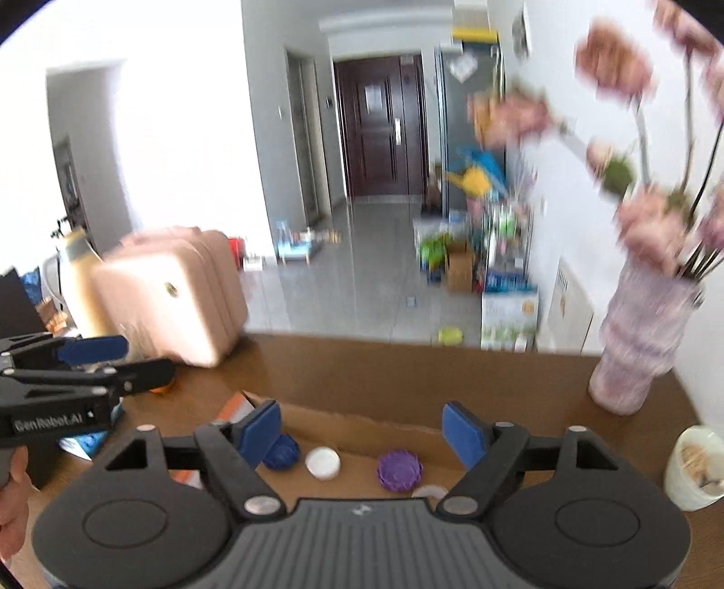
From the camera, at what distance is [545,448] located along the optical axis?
0.077 metres

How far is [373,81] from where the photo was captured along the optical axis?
357.0 cm

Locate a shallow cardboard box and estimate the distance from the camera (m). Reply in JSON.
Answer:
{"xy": [362, 430], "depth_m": 0.389}

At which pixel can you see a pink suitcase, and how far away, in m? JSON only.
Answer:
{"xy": [172, 295], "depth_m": 0.485}

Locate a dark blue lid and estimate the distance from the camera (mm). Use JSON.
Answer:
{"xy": [283, 453], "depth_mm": 403}

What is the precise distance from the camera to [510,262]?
1.826 meters

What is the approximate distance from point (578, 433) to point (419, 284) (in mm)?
2383

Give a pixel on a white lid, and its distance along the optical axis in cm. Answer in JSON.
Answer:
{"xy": [322, 461], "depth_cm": 39.2}

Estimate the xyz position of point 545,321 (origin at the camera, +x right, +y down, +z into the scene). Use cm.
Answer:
(85.1, -2.9, 141.5)

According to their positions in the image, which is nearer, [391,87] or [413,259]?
[413,259]

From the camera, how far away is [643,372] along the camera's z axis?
341 millimetres

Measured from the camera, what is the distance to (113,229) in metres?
3.052

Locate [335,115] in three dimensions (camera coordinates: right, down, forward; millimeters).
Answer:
(-378, -2893, 3930)

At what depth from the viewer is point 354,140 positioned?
13.447ft

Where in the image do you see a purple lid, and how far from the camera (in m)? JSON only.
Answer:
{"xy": [398, 469], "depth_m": 0.368}

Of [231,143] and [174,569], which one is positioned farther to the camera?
[231,143]

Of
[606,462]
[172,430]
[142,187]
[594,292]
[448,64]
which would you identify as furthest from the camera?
[142,187]

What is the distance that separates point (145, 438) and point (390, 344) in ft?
1.779

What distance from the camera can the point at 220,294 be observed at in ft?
1.804

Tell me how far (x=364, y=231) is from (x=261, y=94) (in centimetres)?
178.5

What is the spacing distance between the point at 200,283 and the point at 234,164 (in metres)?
2.448

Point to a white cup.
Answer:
(695,466)

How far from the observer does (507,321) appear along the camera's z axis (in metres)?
1.577
